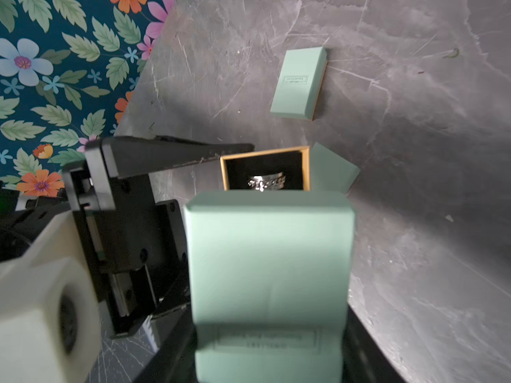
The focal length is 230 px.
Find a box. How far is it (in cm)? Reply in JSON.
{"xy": [289, 162], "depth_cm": 13.8}
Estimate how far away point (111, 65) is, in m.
0.582
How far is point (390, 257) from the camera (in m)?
0.218
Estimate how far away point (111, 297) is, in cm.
13.8
